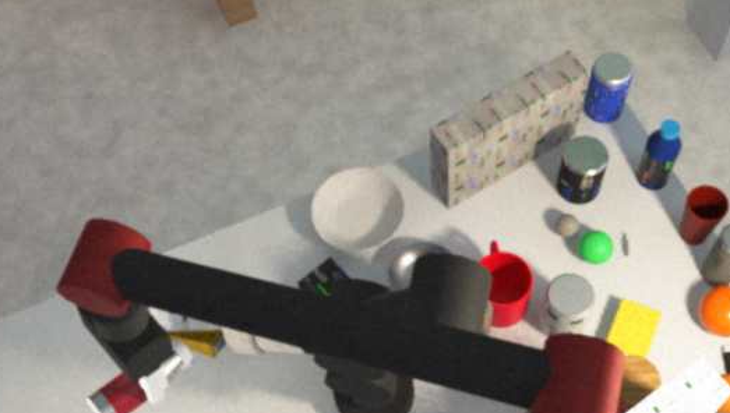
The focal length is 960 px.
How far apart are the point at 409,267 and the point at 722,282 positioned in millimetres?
499

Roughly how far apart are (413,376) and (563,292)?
2.214 feet

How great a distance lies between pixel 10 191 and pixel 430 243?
159.1 centimetres

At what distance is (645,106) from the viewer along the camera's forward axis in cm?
269.8

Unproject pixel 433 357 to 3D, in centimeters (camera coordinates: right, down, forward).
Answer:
(5.6, 12.5, 78.8)

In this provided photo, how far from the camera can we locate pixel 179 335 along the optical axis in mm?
1336

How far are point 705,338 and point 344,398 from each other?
0.574 meters

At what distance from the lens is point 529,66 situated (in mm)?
2793

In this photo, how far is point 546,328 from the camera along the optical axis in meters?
1.492

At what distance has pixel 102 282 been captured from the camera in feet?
2.926

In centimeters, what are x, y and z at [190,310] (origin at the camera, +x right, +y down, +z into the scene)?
(-15.8, 9.4, 87.2)

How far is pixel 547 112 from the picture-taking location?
1.547m

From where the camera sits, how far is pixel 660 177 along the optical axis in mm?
1582

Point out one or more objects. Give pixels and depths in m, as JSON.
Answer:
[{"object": "bottle", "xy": [129, 395], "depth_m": 1.134}, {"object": "can", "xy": [567, 304], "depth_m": 1.418}, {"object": "ball", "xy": [596, 247], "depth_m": 1.520}]

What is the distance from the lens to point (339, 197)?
1650 millimetres
